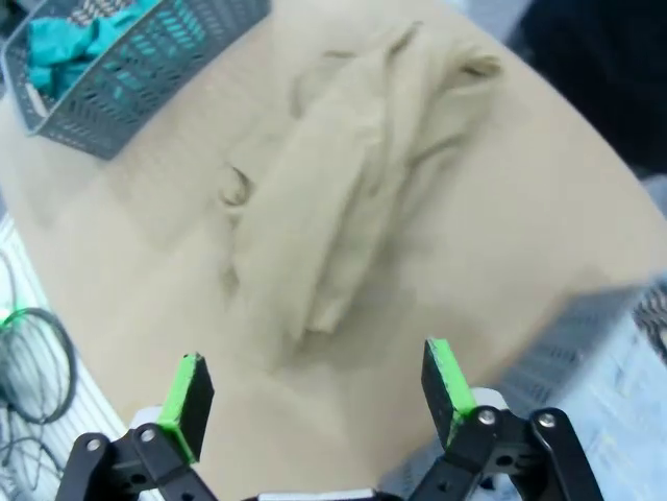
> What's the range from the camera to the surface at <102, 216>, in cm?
37.9 cm
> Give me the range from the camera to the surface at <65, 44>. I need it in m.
0.314 m
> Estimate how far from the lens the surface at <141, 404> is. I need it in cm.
35.4 cm
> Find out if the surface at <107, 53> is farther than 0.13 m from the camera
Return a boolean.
true
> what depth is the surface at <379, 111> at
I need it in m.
0.301 m
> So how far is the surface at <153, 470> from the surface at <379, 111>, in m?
0.299 m
